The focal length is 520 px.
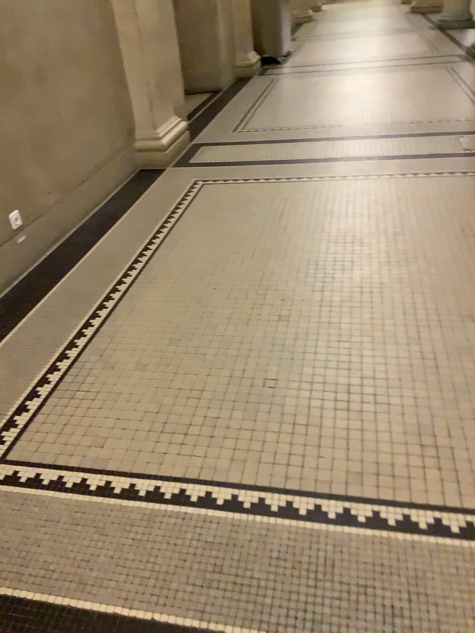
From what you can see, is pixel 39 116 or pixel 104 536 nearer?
pixel 104 536

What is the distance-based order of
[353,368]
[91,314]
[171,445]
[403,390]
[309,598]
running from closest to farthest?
[309,598] → [171,445] → [403,390] → [353,368] → [91,314]

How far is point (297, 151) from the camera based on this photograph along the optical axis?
444 centimetres

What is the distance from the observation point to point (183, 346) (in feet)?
7.21

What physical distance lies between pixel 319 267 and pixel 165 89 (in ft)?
9.56

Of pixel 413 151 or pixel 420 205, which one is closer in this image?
pixel 420 205

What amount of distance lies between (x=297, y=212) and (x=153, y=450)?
2056 mm

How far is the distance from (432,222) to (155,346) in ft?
5.92

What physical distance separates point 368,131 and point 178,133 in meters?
1.74

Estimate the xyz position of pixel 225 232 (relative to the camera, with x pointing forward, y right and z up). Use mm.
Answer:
(3160, -68, 466)

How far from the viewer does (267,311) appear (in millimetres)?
2365

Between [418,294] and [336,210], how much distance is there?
3.64 feet

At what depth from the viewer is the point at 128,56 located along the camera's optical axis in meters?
3.96

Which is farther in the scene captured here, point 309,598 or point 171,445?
point 171,445

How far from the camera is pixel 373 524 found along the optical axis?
141 centimetres

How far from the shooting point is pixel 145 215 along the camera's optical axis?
3.54 m

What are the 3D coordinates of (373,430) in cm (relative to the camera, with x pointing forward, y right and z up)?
(171, 45, -39)

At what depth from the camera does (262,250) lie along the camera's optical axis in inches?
115

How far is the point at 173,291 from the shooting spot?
259 cm

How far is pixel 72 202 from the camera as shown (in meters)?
3.31

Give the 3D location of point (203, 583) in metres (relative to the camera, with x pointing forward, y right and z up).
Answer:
(1.32, -0.08, -0.69)

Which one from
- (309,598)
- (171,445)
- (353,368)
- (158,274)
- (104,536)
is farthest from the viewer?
(158,274)

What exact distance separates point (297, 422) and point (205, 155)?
129 inches
